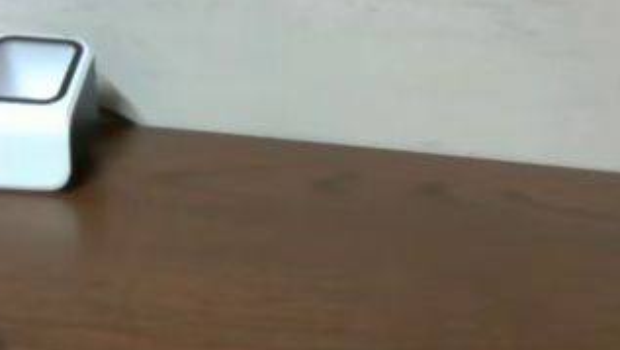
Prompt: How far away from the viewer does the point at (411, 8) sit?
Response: Close to 22.4 inches.

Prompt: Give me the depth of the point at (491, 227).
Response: That's 19.6 inches.

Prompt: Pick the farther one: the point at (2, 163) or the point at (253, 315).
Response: It's the point at (2, 163).

